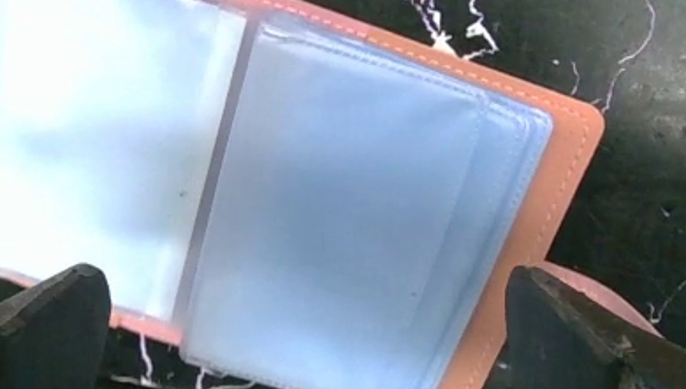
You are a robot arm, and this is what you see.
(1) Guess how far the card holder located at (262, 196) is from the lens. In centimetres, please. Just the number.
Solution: 19.1
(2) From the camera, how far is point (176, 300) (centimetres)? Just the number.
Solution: 20.7
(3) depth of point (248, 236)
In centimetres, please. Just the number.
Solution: 19.6
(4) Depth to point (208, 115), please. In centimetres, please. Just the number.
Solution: 18.6
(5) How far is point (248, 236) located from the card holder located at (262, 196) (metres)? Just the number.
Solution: 0.012
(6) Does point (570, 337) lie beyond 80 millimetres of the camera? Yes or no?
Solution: Yes
